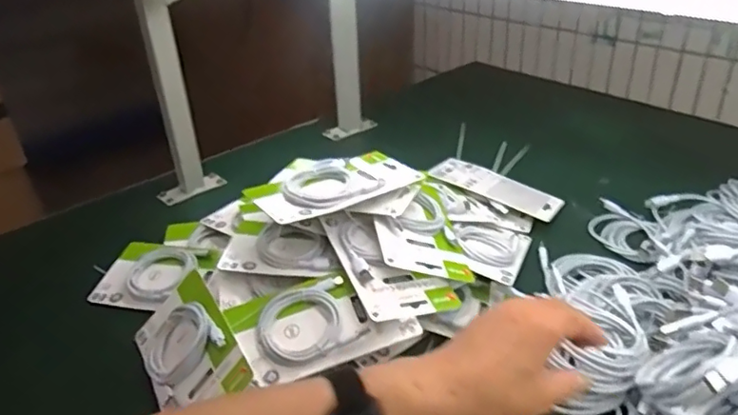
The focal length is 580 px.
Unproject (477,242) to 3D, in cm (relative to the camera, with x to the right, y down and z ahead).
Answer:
(13.0, 4.2, 69.5)

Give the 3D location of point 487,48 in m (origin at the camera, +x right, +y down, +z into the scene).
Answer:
(0.427, -0.575, 2.095)

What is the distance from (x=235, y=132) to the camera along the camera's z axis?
1.021m

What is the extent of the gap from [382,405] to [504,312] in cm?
11.8

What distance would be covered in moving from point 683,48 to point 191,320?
1.543 metres

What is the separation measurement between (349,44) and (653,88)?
3.571 feet

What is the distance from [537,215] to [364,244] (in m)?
0.281

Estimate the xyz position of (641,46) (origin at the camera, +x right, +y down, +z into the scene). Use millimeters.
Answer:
(781, -462, 1664)

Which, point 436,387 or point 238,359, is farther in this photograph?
point 238,359

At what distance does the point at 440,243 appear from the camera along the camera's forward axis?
0.635 metres

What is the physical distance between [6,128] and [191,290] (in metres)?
0.920

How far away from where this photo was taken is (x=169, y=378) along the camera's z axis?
0.545 m

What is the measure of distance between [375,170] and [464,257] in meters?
0.143

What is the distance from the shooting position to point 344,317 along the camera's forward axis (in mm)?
574

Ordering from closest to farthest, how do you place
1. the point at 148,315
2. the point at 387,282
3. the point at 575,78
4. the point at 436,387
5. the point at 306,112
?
the point at 436,387
the point at 387,282
the point at 148,315
the point at 306,112
the point at 575,78

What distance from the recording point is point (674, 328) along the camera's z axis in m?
0.502

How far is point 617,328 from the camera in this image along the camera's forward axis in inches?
21.54

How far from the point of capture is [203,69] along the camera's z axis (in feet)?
2.893

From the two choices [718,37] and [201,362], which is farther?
[718,37]

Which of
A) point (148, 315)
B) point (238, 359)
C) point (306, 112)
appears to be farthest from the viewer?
point (306, 112)

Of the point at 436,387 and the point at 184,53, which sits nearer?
the point at 436,387

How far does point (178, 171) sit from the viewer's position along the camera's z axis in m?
0.917

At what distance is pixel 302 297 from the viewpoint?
58.3 cm
